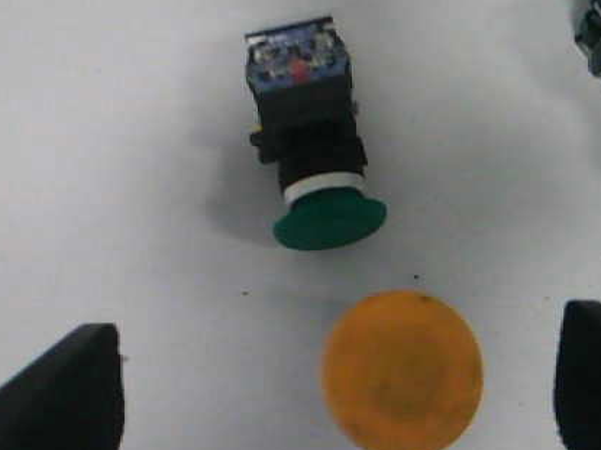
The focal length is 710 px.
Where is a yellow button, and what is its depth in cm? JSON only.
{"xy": [403, 359], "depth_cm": 16.8}
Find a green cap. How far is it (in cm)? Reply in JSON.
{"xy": [329, 219], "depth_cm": 23.1}
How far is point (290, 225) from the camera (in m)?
0.232
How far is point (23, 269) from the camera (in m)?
0.255
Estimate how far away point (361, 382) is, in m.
0.169
